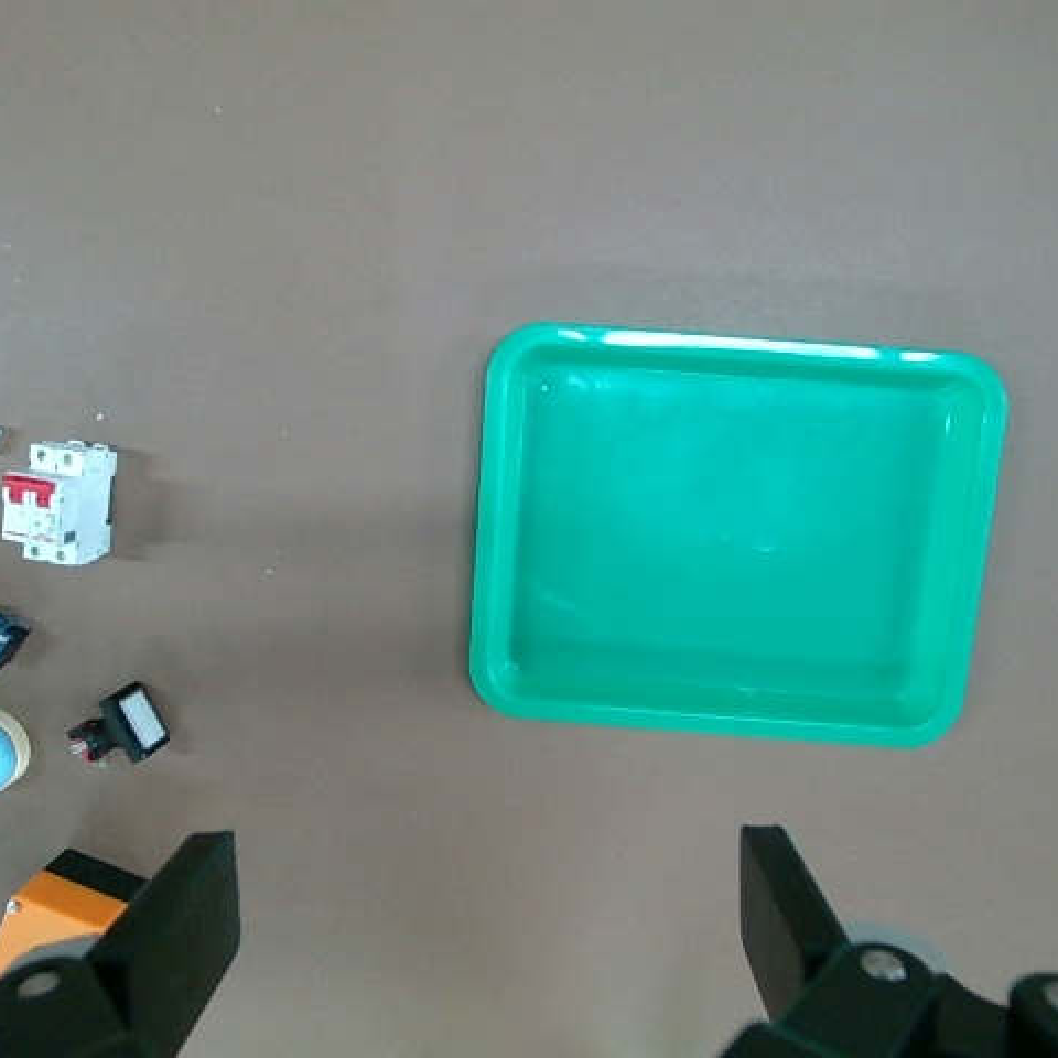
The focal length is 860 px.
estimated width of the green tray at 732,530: 13.0 inches
